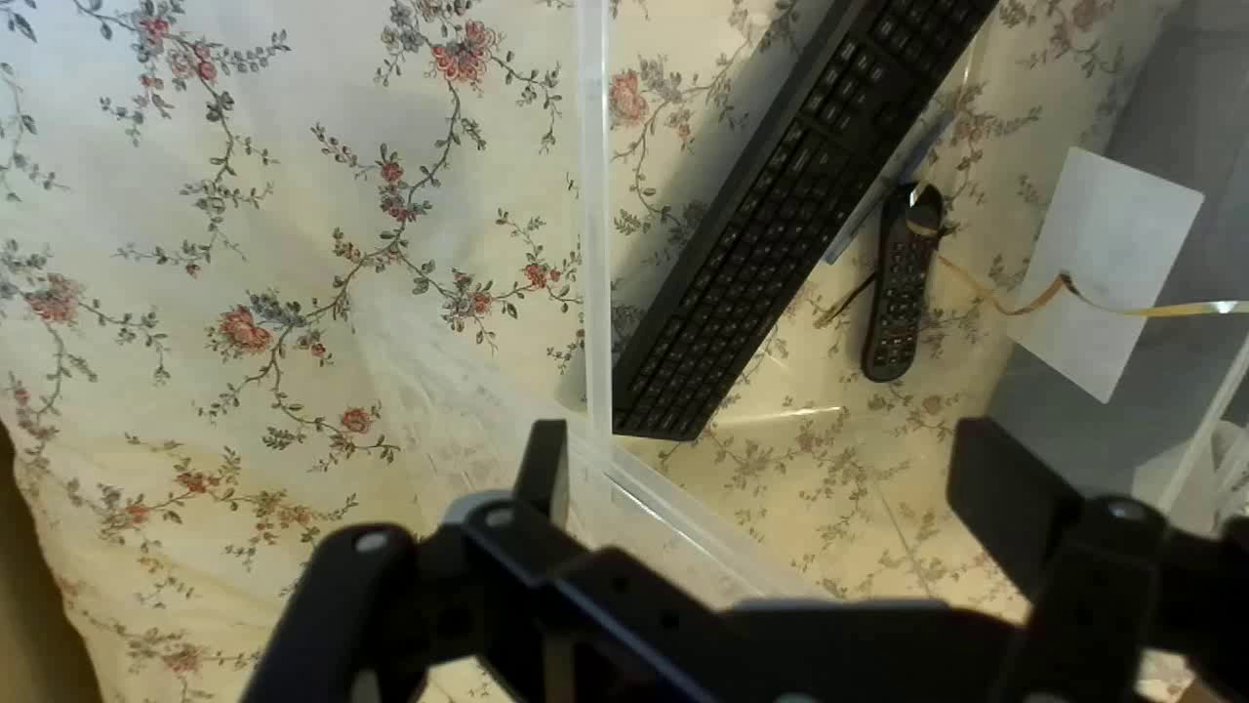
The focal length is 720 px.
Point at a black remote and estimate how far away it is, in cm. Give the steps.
Position in the image: (898, 283)
Opposite edges: (871, 278), (926, 287)
Size in pixels = sqrt((926 - 871)^2 + (287 - 278)^2) = 56 px
Actual size: about 5.0 cm
Distance from the camera = focal length * actual size / size in pixels = 720 * 5.0 / 56 = 64.3 cm
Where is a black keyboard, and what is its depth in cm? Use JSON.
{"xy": [781, 224], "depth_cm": 57.6}
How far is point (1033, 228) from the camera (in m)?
0.651
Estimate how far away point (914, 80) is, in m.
0.538
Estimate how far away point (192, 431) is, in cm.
55.4
